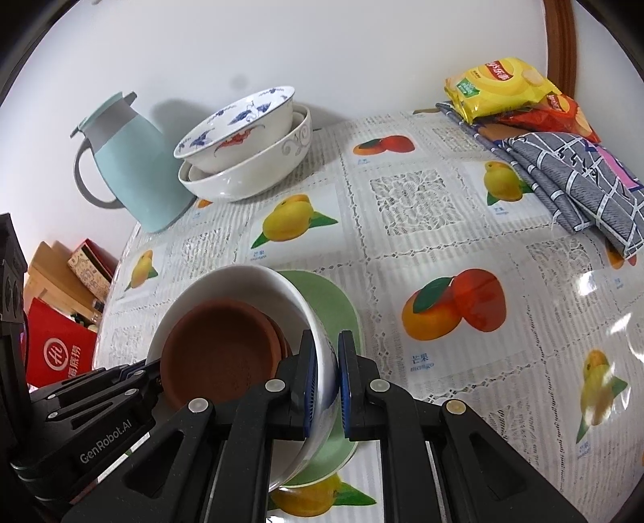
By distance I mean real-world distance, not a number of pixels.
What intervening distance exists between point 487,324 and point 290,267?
0.558 ft

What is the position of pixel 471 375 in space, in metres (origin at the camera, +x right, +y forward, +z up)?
(0.098, 0.138, -0.069)

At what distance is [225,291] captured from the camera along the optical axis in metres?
0.14

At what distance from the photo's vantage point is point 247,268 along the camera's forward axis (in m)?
0.13

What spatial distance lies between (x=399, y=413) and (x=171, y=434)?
0.223 ft

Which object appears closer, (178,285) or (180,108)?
(178,285)

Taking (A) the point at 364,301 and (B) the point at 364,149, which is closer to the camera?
(A) the point at 364,301

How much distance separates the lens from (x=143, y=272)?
29.1 centimetres

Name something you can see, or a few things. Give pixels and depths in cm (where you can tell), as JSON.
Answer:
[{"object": "green plate", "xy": [338, 298]}, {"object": "brown clay dish", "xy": [217, 354], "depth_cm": 12.4}, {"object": "blue-patterned bowl", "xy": [242, 121]}, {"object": "larger white bowl", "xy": [250, 177], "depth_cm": 24.5}, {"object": "pale blue jug", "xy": [133, 169], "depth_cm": 25.1}, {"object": "folded grey cloth", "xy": [575, 173]}]

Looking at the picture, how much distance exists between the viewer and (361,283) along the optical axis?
19.6cm

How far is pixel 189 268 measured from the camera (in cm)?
26.3

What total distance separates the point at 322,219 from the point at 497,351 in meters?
0.20

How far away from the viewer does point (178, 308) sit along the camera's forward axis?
0.14 meters

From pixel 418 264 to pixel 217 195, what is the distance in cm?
23.0

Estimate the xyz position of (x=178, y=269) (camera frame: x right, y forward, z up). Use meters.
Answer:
(-0.184, 0.267, 0.006)

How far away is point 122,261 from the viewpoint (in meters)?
0.33

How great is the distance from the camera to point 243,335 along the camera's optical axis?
0.13 metres

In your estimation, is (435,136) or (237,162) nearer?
(237,162)
